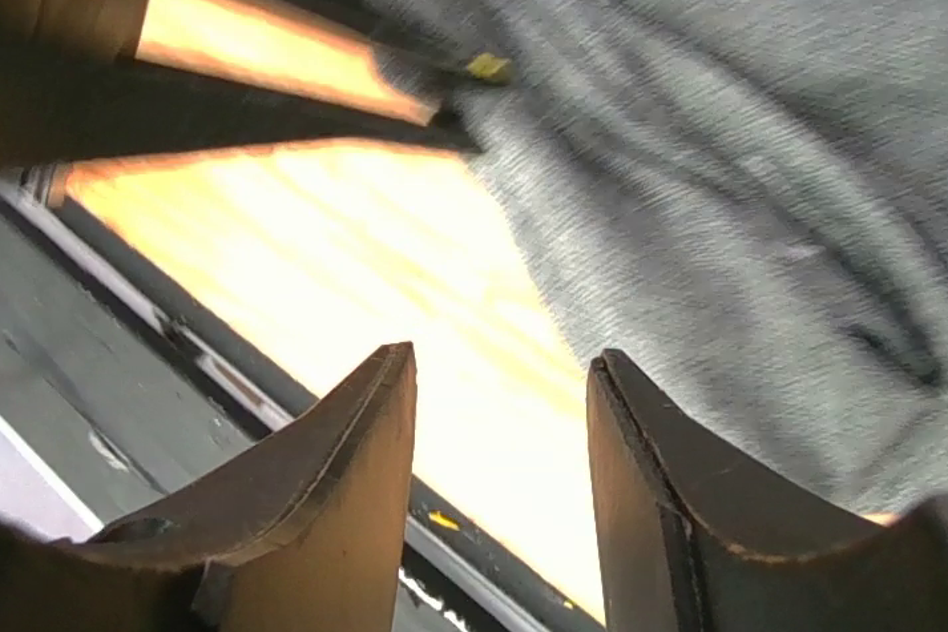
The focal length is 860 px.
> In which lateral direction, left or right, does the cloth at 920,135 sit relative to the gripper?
right
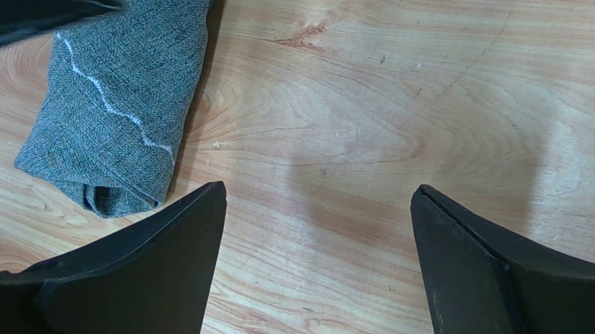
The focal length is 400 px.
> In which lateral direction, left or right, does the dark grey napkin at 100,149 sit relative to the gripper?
left
